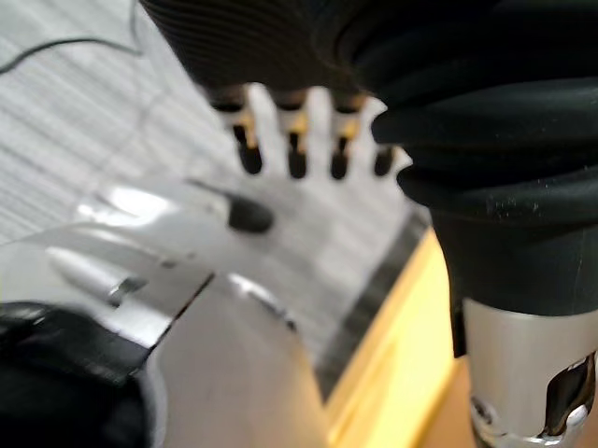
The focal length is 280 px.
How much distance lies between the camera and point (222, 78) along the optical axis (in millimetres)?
104

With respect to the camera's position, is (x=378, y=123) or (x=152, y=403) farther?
(x=152, y=403)

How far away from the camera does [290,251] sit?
0.592 meters

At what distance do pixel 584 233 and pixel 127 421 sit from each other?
0.474ft

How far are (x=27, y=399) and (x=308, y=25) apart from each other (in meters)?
0.148

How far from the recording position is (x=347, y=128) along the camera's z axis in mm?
166

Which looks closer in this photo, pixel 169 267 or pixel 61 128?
pixel 169 267

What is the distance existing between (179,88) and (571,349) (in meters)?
0.594

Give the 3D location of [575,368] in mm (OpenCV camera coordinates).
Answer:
(62, 32, 65)

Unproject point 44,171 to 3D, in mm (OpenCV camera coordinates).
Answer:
(-409, -93, 443)

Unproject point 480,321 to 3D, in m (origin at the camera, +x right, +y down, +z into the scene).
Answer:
(0.046, 0.024, 0.074)

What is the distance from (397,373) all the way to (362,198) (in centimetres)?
35.4

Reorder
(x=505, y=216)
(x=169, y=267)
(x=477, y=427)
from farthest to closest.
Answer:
(x=169, y=267) → (x=477, y=427) → (x=505, y=216)

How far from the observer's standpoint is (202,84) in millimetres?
109

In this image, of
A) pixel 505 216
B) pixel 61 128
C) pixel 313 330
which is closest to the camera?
pixel 505 216

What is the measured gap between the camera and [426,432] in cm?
47.1

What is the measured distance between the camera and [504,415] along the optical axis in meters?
0.078

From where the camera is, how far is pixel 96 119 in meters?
0.461

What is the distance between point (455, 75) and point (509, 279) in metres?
0.045

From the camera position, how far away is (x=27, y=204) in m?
0.439

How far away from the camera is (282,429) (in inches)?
5.31

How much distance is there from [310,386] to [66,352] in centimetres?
12.4

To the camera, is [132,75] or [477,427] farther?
[132,75]
